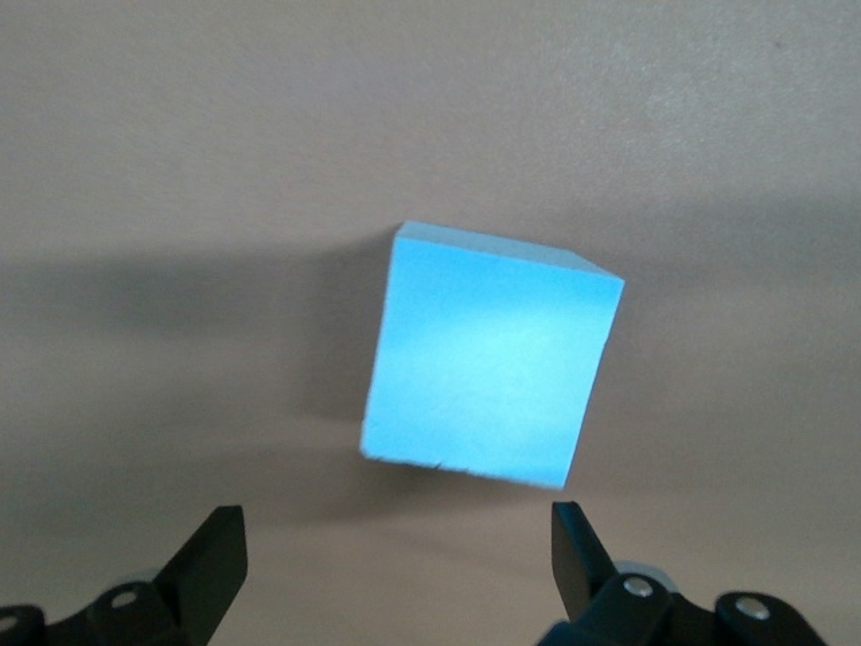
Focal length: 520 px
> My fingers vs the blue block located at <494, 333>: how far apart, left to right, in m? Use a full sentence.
The off-center distance of the blue block located at <494, 333> from the gripper centerline is 0.026m to the right.
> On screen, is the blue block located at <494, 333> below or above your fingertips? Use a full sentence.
In the shot, the blue block located at <494, 333> is above the fingertips.
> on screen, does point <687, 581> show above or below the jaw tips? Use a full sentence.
In the photo, point <687, 581> is below the jaw tips.
